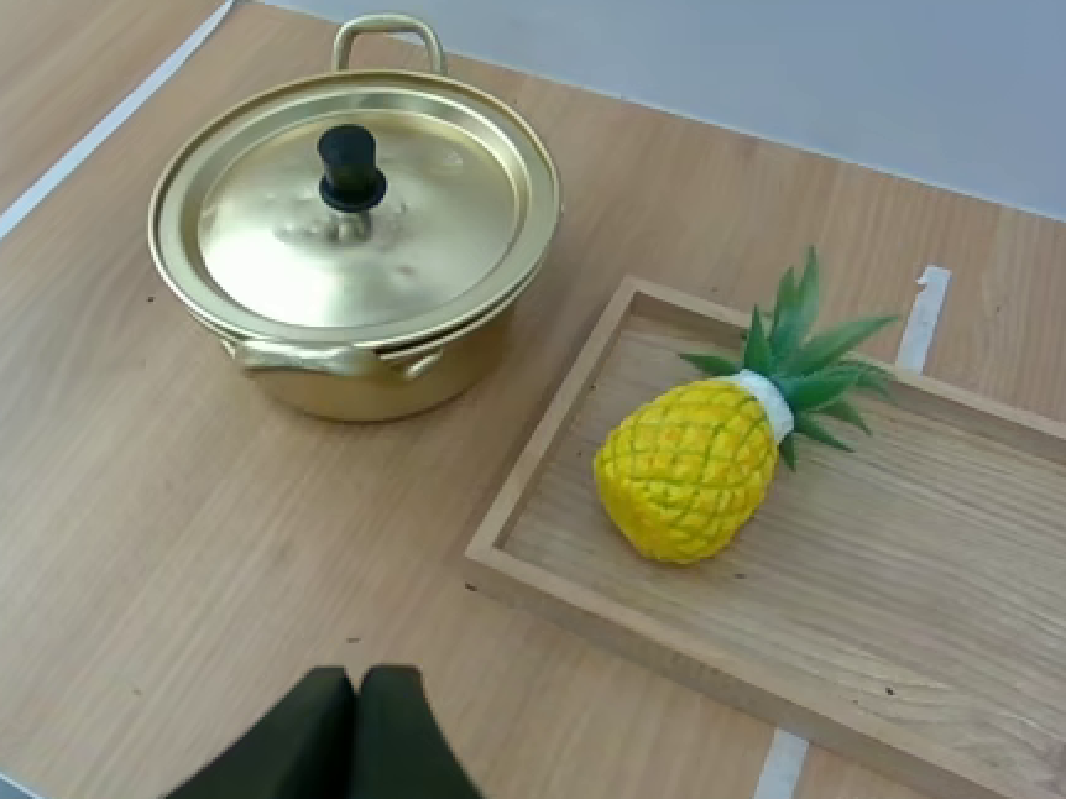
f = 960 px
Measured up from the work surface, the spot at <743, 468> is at 0.06 m.
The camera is 0.35 m above the work surface.
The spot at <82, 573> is 0.00 m above the work surface.
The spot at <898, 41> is 0.07 m above the work surface.
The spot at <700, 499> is 0.06 m above the work surface.
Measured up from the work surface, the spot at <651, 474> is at 0.06 m.
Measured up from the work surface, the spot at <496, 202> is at 0.07 m.
